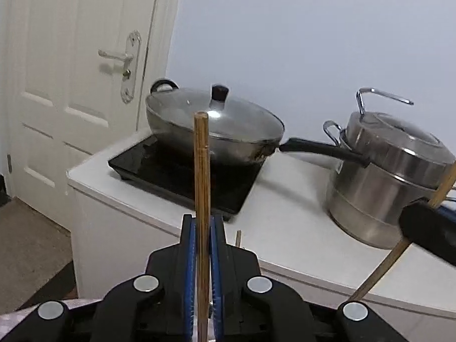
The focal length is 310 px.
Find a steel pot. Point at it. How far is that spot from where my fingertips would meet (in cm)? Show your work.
Where the fingertips would meet: pixel (202, 228), depth ~ 13.1 cm
Steel pot: pixel (254, 140), depth ~ 58.3 cm
Ahead = object depth - fingertip depth = 58.3 - 13.1 = 45.2 cm
Right of the fingertips ~ 9.8 cm
Down from the fingertips ~ -4.9 cm
Distance = sqrt(ahead**2 + right**2 + down**2) = sqrt(45.2**2 + 9.8**2 + (-4.9)**2) = 46.5 cm
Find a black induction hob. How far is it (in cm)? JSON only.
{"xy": [152, 167], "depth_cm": 62.2}
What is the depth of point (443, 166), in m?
0.462
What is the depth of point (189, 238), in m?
0.104
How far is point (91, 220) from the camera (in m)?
0.610
